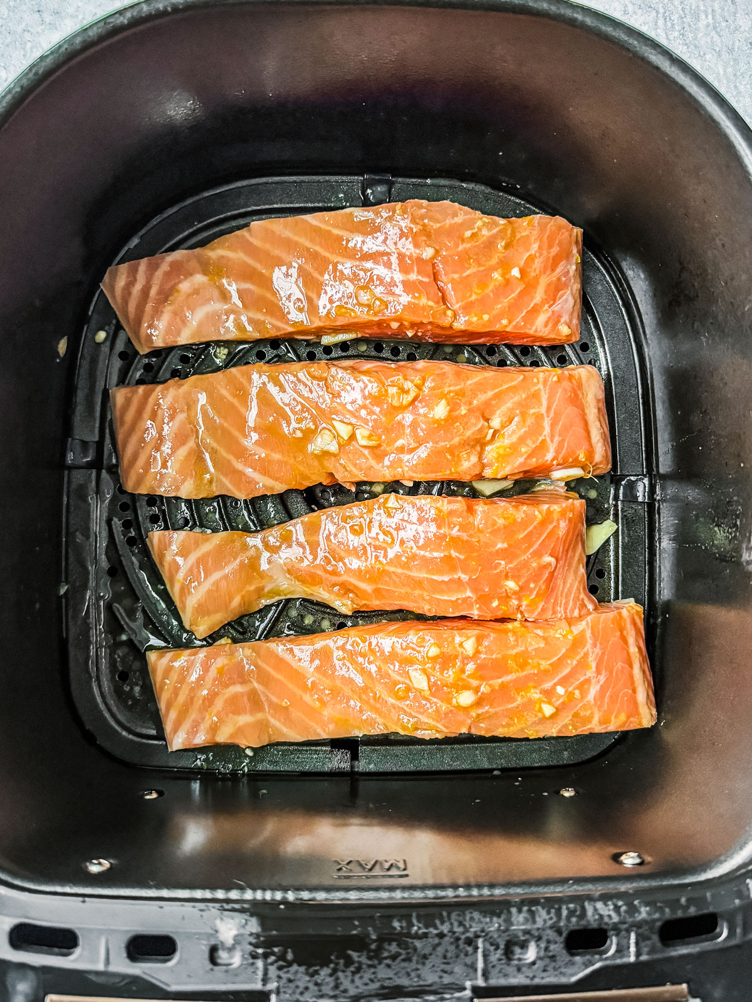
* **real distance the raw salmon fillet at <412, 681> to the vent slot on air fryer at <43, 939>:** 12.8 centimeters.
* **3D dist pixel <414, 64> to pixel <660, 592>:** 18.9 centimeters.
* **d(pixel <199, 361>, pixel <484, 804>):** 17.6 centimeters.
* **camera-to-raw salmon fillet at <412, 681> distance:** 31.5 centimeters.
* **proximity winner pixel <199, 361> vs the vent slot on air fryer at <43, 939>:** The vent slot on air fryer at <43, 939>.
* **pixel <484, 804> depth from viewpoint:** 32.1 centimeters.
